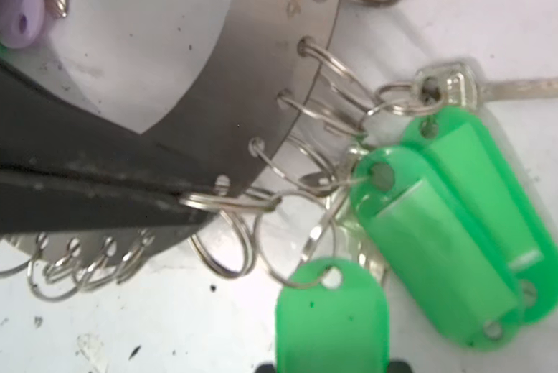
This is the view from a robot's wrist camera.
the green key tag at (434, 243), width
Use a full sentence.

The real-world width of the green key tag at (434, 243) is close to 2.0 cm.

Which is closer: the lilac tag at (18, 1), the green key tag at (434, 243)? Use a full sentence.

Of the lilac tag at (18, 1) and the green key tag at (434, 243), the shallower in depth is the green key tag.

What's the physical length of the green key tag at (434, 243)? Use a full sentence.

A ruler laid along the green key tag at (434, 243) would read about 4.8 cm.

